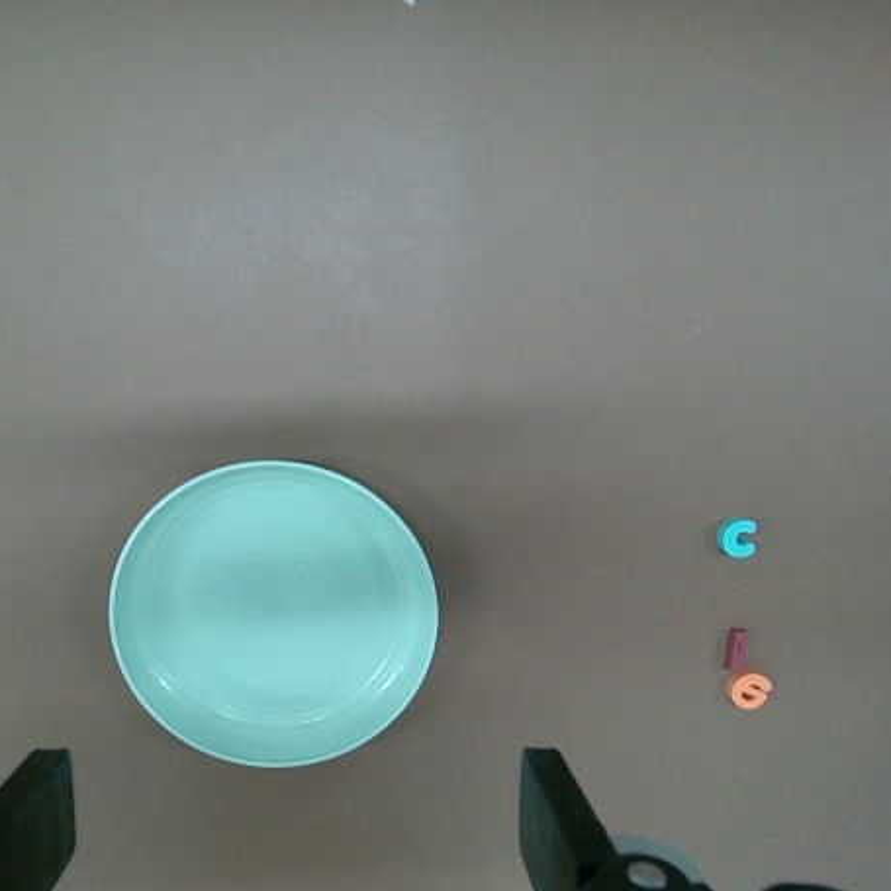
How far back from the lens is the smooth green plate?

Depth: 47.4cm.

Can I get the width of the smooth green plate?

Something like 19.6cm.

